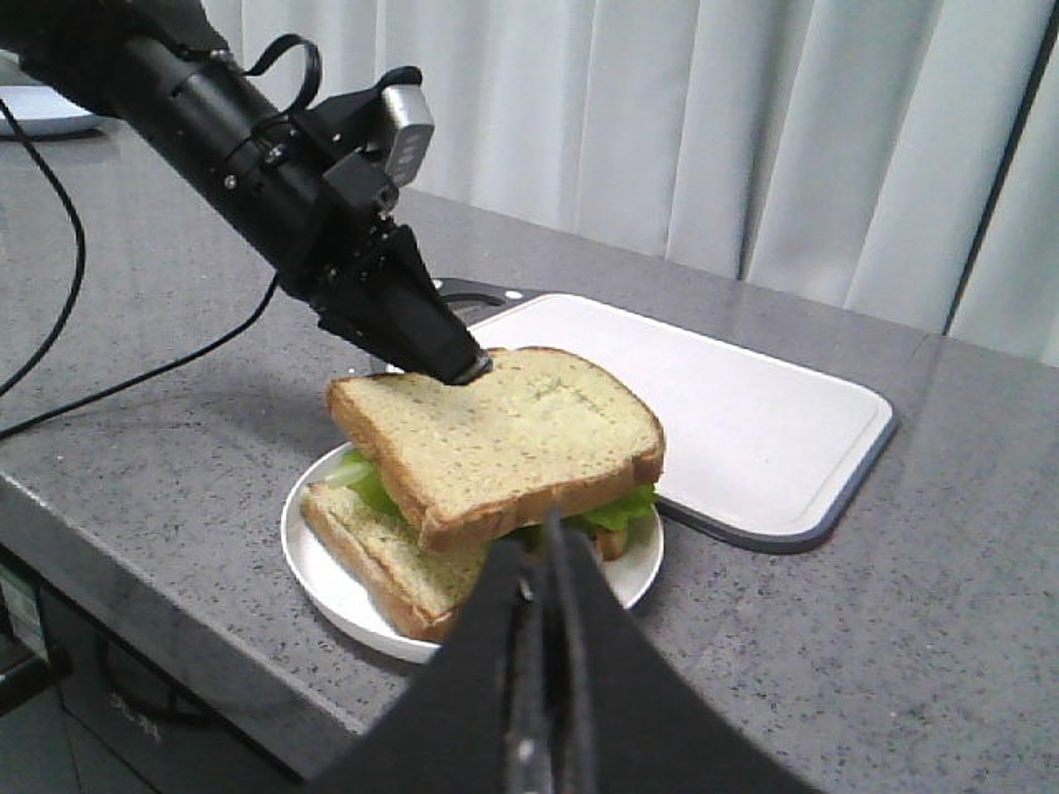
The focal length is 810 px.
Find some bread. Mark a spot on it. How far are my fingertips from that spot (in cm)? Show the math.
Where the fingertips would meet: pixel (545, 601), depth ≈ 11.7 cm
Bread: pixel (475, 459), depth ≈ 35.2 cm
Ahead = object depth - fingertip depth = 35.2 - 11.7 = 23.5 cm
Right of the fingertips ≈ -2.4 cm
Down from the fingertips ≈ 0.3 cm
Distance = √(ahead² + right² + down²) = √(23.5² + (-2.4)² + 0.3²) = 23.6 cm
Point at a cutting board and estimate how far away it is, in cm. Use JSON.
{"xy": [773, 439], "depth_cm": 52.1}
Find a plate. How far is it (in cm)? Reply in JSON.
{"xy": [333, 588], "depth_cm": 36.4}
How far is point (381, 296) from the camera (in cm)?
37.3
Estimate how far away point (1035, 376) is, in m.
0.67
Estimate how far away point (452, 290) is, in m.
0.69
